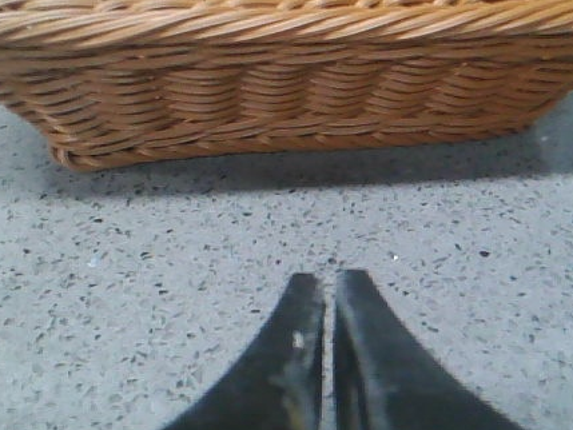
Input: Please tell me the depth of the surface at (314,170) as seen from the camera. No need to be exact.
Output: Maybe 22 centimetres.
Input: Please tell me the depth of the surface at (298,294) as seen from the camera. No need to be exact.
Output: Maybe 10 centimetres.
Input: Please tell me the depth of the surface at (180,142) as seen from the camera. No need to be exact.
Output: Maybe 22 centimetres.
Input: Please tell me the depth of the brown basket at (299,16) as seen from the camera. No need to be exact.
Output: Maybe 17 centimetres.
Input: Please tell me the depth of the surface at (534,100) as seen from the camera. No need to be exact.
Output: Maybe 21 centimetres.
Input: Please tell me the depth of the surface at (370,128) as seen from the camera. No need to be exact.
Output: Maybe 22 centimetres.
